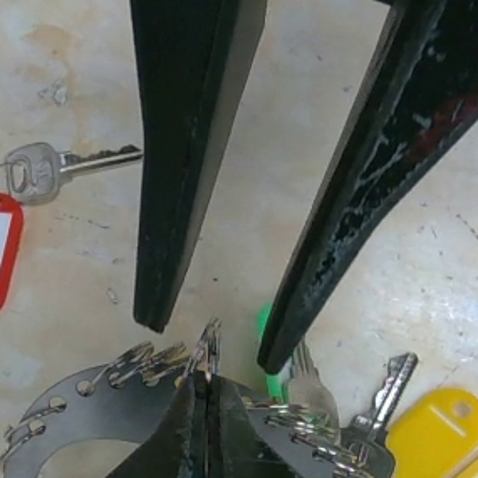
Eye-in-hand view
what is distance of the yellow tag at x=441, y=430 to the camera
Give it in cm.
21.2
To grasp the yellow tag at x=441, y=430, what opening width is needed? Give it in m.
0.022
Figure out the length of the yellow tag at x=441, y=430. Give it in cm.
3.8
